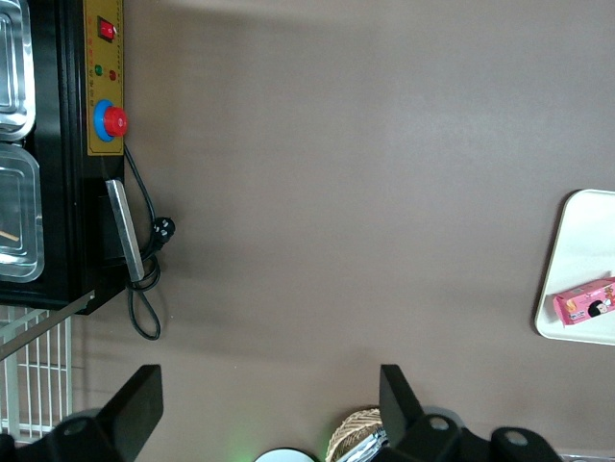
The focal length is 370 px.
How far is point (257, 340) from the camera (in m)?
0.657
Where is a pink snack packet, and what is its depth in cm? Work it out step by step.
Location: (588, 300)
Edge pixels: (582, 286), (593, 317)
Size in pixels = sqrt((593 - 582)^2 + (317 - 286)^2) = 33 px
Actual size: about 4.9 cm
Distance from the camera = focal length * actual size / size in pixels = 370 * 4.9 / 33 = 54.9 cm
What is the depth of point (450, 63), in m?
0.548
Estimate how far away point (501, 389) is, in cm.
66.3
